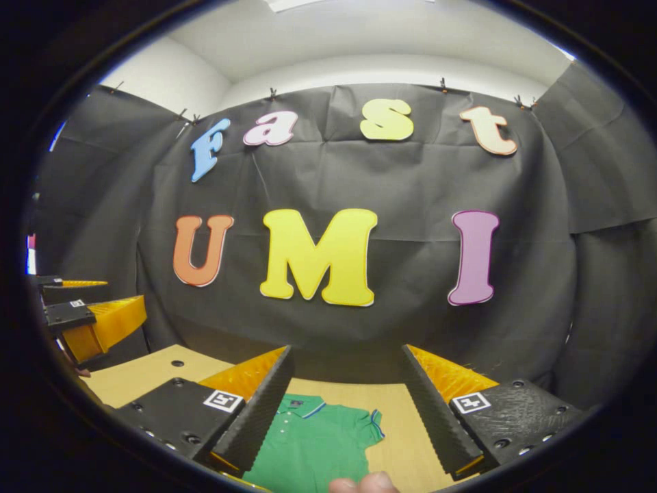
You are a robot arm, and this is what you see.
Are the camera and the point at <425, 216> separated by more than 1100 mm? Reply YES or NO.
NO
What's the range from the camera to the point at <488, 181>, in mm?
Looks like 546 mm.
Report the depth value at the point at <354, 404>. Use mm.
Close to 488 mm.
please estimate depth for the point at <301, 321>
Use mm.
It's roughly 613 mm from the lens.
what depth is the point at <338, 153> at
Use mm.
688 mm from the camera.
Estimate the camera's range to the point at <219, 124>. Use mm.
Estimated at 853 mm.
